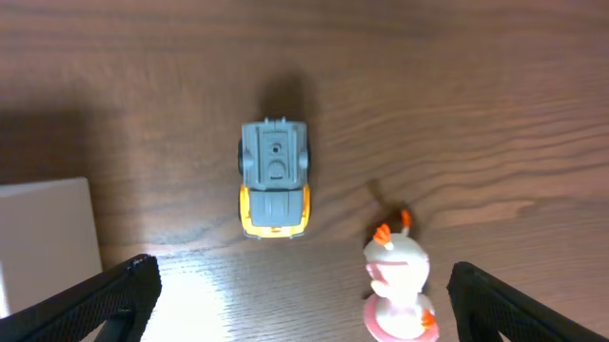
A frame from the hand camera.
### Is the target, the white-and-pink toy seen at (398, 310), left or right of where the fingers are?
Right

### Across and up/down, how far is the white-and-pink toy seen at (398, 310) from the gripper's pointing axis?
Right by 3.4 in, down by 6.3 in

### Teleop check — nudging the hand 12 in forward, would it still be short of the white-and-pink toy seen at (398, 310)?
No

